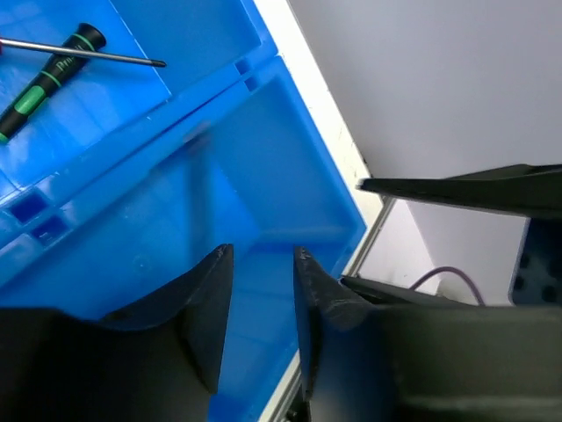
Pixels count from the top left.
Input: Tell me the sideways distance I'd have to cover to line up with the green-handled screwdriver at [39, 83]. Answer in millimetres. A rough figure will do. Tell me briefly.
Output: Looks like 141mm left.
Input: Project the fingertip-to-green-handled screwdriver at [39, 83] vector onto the approach axis: how long is it in millimetres? A rough figure will do. Tell me briefly.
Output: Roughly 113mm ahead of the tips.
